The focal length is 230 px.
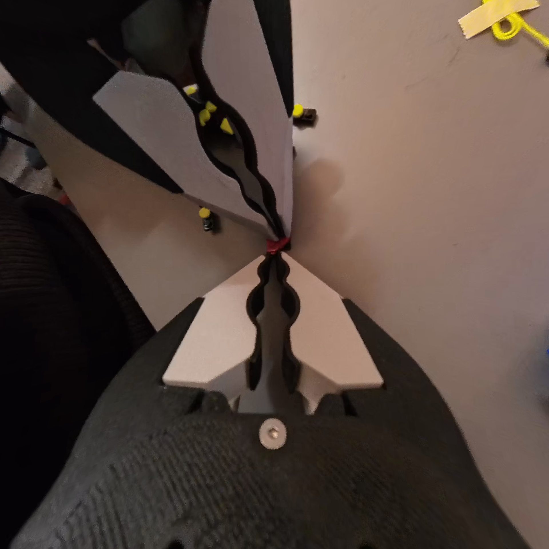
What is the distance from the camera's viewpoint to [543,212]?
0.115m

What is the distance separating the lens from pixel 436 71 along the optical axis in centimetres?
13.9

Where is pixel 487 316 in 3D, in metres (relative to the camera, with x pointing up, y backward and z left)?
(-0.022, -0.117, -0.108)

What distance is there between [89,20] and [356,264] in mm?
144

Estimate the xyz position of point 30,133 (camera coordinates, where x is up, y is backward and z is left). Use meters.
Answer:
(0.163, -0.266, 0.282)

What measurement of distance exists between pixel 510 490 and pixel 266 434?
0.460 ft

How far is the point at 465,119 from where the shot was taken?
0.131 m

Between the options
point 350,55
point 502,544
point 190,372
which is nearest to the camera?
point 502,544

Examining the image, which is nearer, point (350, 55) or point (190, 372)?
point (190, 372)

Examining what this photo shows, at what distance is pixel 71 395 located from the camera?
6.54 inches

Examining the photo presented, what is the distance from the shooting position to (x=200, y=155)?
97mm

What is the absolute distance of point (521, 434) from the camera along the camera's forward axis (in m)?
0.108

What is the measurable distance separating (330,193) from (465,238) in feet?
0.259

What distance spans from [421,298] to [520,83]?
0.127 metres

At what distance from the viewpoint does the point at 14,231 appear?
17.5 cm

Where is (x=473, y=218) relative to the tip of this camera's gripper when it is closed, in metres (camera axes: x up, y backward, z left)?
(0.016, 0.028, -0.107)

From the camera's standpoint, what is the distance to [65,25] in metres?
0.065

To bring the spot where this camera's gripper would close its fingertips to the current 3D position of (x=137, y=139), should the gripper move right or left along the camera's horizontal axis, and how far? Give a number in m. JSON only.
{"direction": "left", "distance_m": 0.052}

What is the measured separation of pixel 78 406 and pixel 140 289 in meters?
0.092

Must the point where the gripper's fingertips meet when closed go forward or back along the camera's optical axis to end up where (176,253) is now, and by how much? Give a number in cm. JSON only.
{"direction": "forward", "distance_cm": 3.1}

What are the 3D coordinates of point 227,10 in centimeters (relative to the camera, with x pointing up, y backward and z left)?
(8.6, -7.5, 1.5)

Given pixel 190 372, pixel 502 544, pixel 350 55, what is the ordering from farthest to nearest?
pixel 350 55 → pixel 190 372 → pixel 502 544

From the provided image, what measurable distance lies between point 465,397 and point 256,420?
4.83 inches

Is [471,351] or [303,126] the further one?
[303,126]

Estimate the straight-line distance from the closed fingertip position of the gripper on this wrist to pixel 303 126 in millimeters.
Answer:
93

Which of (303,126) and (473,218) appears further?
(303,126)

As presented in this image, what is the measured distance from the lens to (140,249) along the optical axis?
0.643 feet
